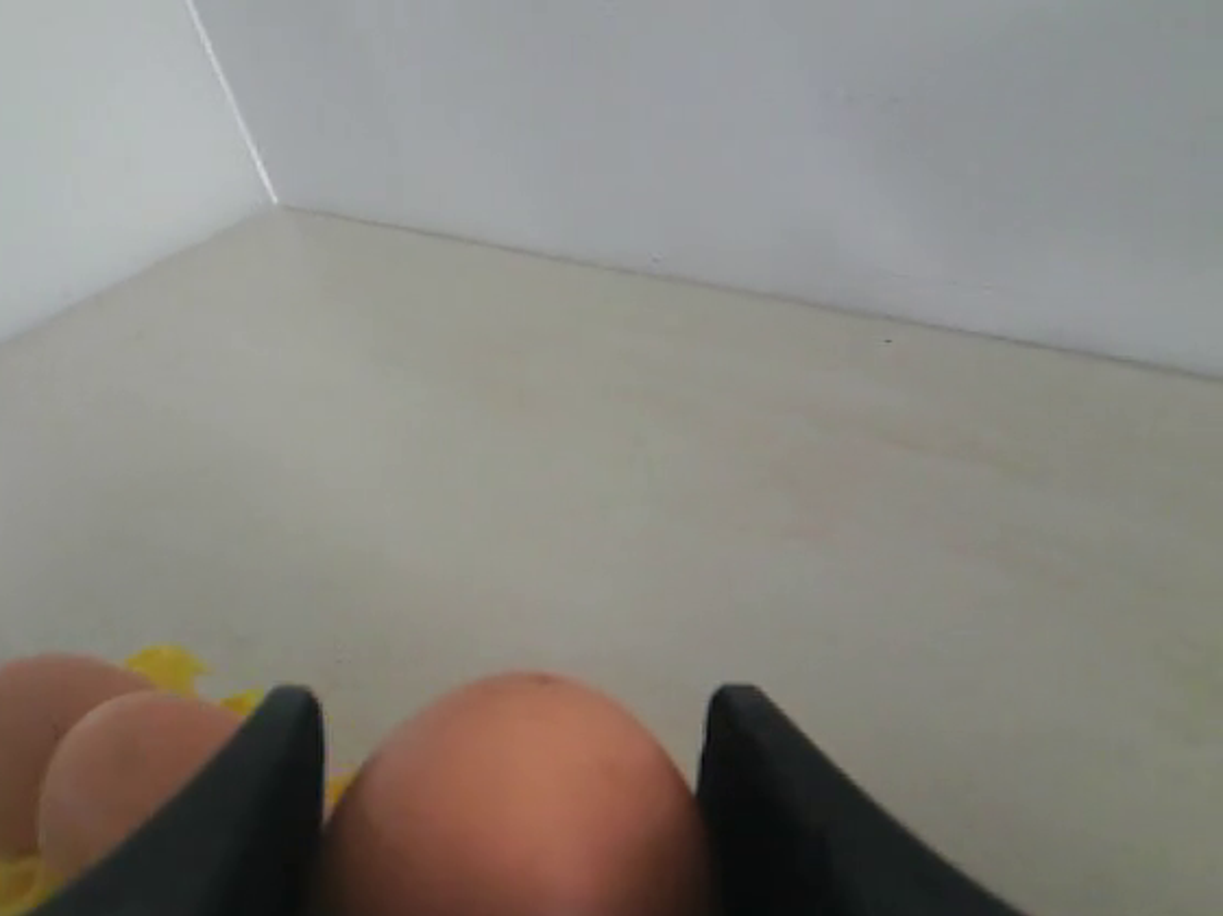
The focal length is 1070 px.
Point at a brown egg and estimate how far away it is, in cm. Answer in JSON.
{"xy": [513, 884], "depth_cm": 8.7}
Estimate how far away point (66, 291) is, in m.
0.699
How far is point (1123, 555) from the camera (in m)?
0.250
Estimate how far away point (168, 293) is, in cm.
67.6
